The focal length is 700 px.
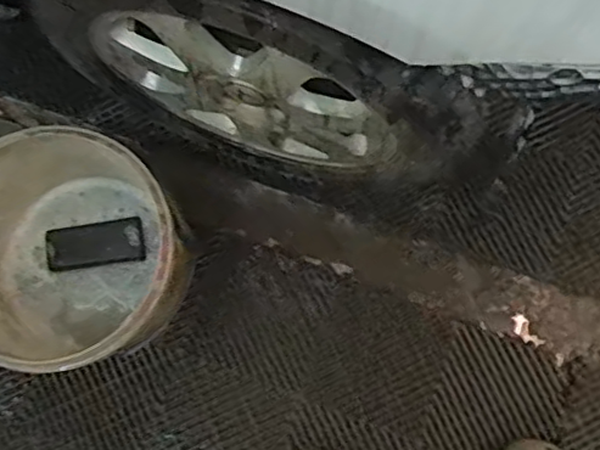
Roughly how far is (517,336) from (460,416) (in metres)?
0.160

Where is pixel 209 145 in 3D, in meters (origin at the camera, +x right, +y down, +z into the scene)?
(-0.144, -0.128, 1.123)

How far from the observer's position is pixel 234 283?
3.793 ft

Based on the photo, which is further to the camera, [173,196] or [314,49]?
[173,196]

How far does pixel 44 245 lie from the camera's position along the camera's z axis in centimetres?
102.6

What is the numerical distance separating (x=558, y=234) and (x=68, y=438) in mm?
863

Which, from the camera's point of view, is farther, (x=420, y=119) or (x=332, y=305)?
(x=332, y=305)

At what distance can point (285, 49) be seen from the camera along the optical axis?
2.241ft

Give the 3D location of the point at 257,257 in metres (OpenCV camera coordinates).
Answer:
(-0.071, 0.053, 1.163)

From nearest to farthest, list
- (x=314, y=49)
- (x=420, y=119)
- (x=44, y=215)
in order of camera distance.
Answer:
(x=314, y=49)
(x=420, y=119)
(x=44, y=215)

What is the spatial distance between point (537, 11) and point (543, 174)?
0.716m

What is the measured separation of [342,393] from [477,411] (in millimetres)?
216

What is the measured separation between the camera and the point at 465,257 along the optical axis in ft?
3.815

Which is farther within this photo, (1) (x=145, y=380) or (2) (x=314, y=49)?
(1) (x=145, y=380)

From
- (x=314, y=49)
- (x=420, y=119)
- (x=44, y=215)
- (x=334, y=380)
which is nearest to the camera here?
(x=314, y=49)

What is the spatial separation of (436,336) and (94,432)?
0.568 meters

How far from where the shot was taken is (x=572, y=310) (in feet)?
3.752

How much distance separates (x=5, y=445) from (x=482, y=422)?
73.8 centimetres

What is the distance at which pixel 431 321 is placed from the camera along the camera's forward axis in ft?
3.772

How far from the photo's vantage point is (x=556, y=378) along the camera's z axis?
1.121m

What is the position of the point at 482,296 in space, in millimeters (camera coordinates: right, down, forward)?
(299, 117, 1152)

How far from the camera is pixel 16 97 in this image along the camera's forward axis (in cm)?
121.1

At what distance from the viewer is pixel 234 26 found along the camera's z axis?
2.210ft
